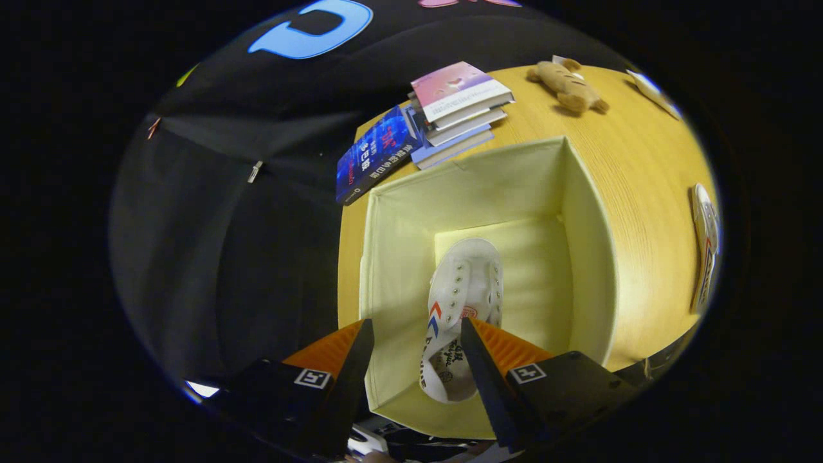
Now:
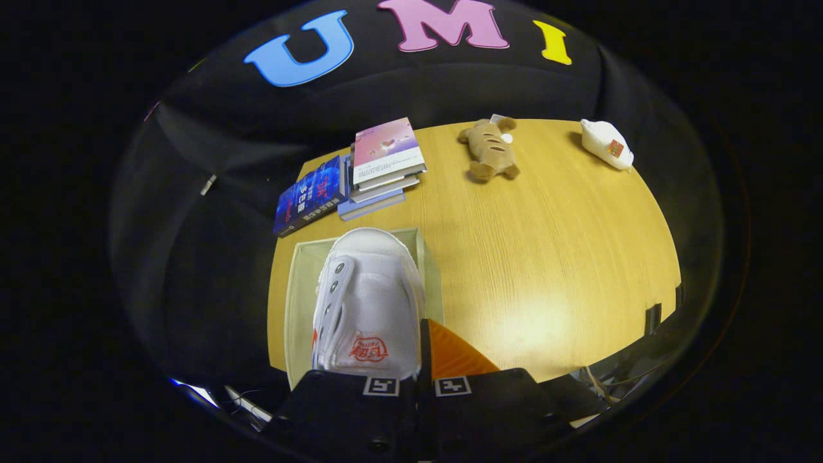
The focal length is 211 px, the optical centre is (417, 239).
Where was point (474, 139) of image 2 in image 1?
[548, 76]
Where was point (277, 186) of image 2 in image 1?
[332, 157]
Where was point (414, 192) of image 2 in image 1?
[502, 129]
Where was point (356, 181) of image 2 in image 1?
[431, 119]
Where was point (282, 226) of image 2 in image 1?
[346, 190]
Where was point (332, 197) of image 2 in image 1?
[402, 144]
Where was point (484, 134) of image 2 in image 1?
[556, 71]
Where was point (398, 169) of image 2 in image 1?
[480, 100]
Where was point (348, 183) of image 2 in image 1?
[418, 129]
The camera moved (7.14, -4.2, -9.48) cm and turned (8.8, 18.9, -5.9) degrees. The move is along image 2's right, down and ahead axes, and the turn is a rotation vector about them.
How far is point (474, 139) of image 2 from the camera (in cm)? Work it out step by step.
Same point in image 1: (548, 76)
Lens distortion: too large to triangulate
Depth ≈ 45.2 cm
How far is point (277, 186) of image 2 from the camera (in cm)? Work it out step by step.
Same point in image 1: (332, 157)
Lens distortion: too large to triangulate
Depth ≈ 80.2 cm
